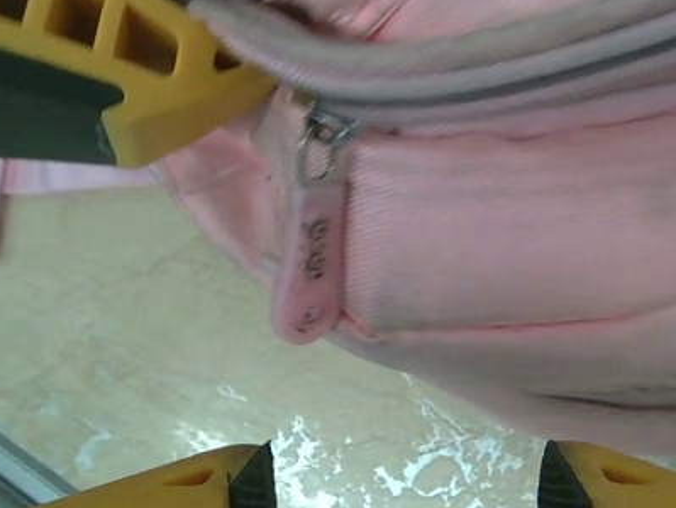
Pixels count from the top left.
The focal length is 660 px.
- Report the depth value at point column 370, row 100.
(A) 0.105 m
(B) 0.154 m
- A
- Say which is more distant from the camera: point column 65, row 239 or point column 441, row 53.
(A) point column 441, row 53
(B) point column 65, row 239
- B
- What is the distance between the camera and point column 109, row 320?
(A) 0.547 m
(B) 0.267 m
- B
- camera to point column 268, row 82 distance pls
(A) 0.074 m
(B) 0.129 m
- B
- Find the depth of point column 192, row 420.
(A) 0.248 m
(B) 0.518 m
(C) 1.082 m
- A
